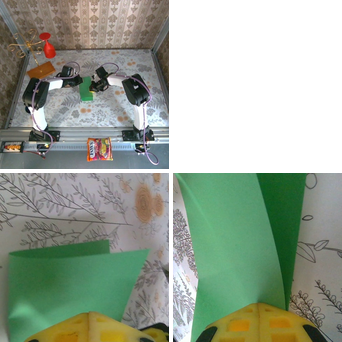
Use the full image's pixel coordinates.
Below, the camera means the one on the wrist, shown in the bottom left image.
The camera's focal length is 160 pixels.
sensor-to-pixel x=157, y=329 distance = 0.156 meters.
lens-to-green paper at x=68, y=281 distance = 0.118 meters.
3D distance between the green paper at x=68, y=281 and pixel x=48, y=229 = 0.039 meters.
